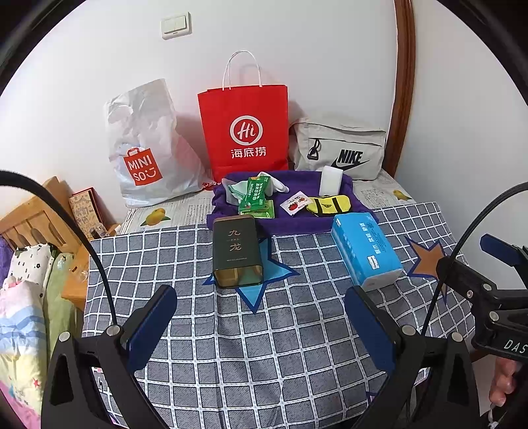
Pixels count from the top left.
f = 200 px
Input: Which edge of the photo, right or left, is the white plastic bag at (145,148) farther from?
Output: right
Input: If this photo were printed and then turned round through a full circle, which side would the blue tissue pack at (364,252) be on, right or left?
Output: right
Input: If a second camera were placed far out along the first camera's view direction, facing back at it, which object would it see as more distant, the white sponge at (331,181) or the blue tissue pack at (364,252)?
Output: the blue tissue pack
